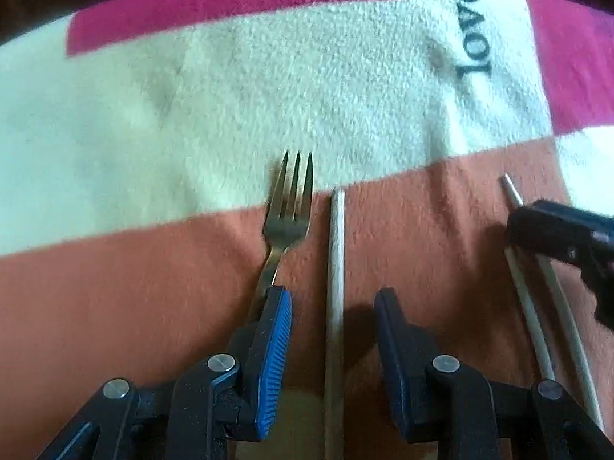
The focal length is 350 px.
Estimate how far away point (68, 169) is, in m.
0.125
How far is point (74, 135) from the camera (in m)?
0.124
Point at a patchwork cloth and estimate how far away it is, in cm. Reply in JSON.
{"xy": [73, 194], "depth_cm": 12.6}
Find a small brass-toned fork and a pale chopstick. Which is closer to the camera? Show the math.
Small brass-toned fork: at (286, 224), depth ≈ 13.9 cm
Pale chopstick: at (334, 402), depth ≈ 11.3 cm
Depths: 11.3 < 13.9
Answer: pale chopstick
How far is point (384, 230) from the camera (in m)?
0.144
